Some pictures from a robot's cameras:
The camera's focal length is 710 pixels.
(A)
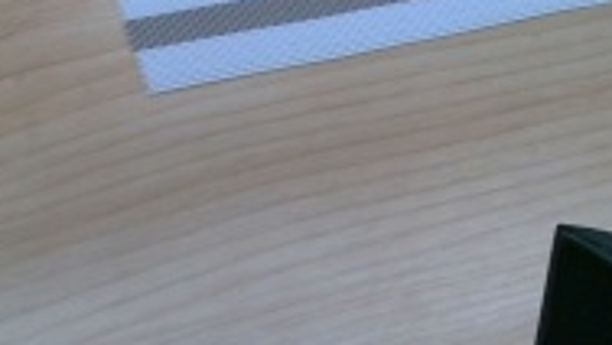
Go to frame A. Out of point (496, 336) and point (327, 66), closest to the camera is point (496, 336).
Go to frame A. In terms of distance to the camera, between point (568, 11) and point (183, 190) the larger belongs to point (568, 11).
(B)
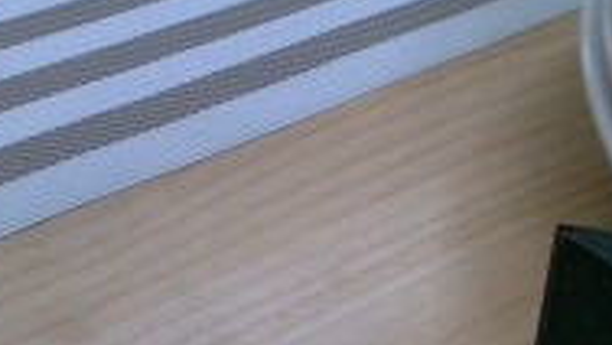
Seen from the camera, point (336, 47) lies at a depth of 223 millimeters.
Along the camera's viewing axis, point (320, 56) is 219 millimeters out.
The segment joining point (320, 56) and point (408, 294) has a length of 80 millimeters.
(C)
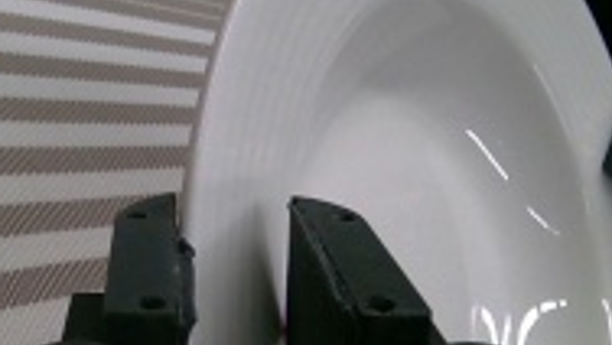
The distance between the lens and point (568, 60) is 225 millimeters.
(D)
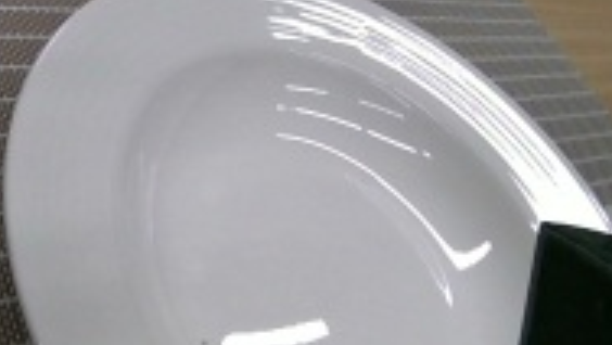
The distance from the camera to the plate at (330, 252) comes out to 232 millimeters.
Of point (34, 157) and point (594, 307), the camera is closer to point (594, 307).
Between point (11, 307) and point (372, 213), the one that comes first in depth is point (11, 307).
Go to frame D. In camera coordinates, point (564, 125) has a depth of 374 millimeters.
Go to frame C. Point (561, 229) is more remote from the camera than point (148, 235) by 139 millimeters.
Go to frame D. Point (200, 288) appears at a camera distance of 198 millimeters.
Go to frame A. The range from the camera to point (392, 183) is 167 millimeters.
